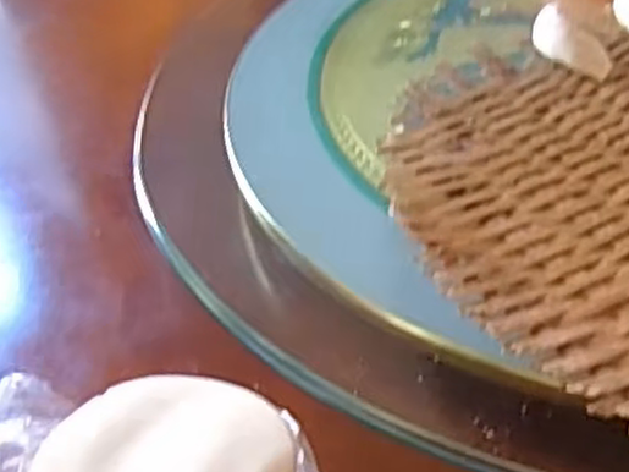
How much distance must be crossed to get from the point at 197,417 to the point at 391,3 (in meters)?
0.404

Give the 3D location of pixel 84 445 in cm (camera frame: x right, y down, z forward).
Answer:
(-7.8, 7.2, 31.4)

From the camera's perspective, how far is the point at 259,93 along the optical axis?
55.1cm

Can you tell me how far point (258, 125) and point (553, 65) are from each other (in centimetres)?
17.5

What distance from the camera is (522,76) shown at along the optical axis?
1.700 ft

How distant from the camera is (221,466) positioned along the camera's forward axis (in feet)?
0.995

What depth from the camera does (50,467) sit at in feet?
1.009

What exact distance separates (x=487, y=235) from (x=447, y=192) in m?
0.037

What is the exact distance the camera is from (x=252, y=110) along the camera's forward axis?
54.1 centimetres

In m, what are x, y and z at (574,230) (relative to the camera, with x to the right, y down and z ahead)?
(0.115, -0.002, 0.395)

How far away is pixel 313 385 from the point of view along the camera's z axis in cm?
35.9

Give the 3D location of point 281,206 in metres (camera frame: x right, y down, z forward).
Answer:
(-0.016, -0.015, 0.468)

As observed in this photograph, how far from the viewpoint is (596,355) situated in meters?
0.315

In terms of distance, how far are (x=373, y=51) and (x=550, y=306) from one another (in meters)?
0.292

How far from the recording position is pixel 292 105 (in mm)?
538

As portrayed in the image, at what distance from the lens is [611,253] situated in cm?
38.0

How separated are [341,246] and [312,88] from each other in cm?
14.8

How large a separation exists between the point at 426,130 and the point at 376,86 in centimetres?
10.1
